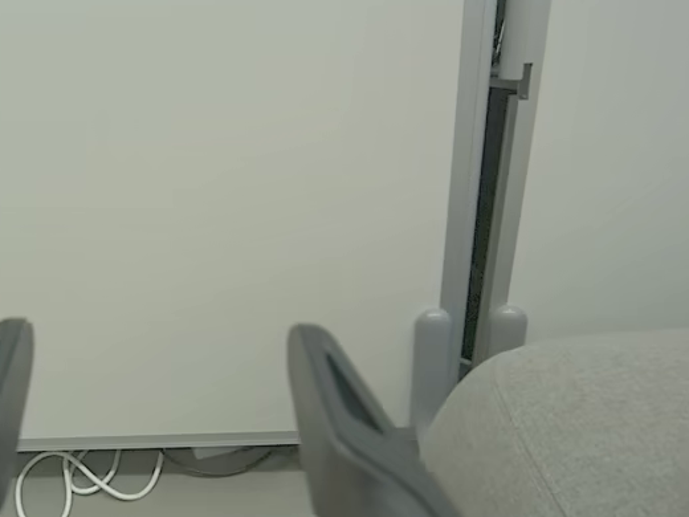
In camera coordinates, the spot at pixel x=58, y=84 has a depth of 0.629 m.
The spot at pixel x=634, y=275 is at a depth of 0.820 m.
distance from the spot at pixel x=622, y=188 to the spot at pixel x=58, y=84 is roughly 0.597 m
Relative to the camera, the spot at pixel x=85, y=117 sits at a depth of 0.645 m.
The spot at pixel x=465, y=36 appears at a camera distance of 0.689 m.
